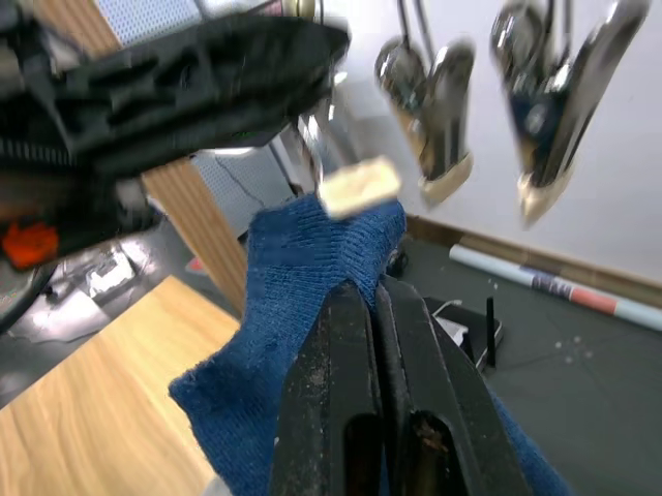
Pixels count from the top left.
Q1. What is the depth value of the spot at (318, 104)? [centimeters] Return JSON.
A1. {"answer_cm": 10.3}

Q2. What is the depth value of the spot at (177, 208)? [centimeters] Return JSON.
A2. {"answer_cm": 38.1}

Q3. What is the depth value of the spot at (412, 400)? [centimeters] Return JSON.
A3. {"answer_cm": 6.0}

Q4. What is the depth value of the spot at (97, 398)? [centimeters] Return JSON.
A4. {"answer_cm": 38.6}

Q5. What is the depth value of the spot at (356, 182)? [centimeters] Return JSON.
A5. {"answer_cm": 11.3}

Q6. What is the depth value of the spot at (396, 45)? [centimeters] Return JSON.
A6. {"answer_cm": 12.6}

